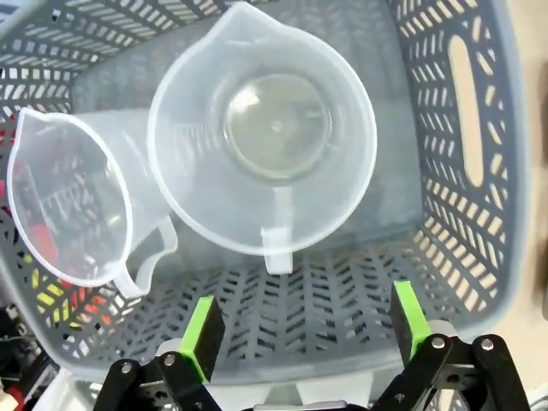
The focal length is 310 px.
Prompt: I need the actual distance from the spot at (205, 241) to the spot at (57, 358), not the on-screen one.
Response: 15.6 centimetres

Prompt: At what distance from the camera does the spot at (57, 358) appear?
Response: 16.6 centimetres

Prompt: is the spot at (205, 241) closer than 40 centimetres to the camera
Reply YES or NO.
Response: YES

Prompt: Next, the distance between the spot at (94, 175) and the spot at (37, 94).
Response: 9.2 centimetres

Prompt: Along the viewing direction, how far away is the spot at (506, 128)?
Response: 11.1 centimetres

Prompt: What is the distance between the camera and the spot at (338, 354)?
Response: 14.9 centimetres

Prompt: What's the range from the camera to the spot at (94, 175)?
Response: 19.1 centimetres

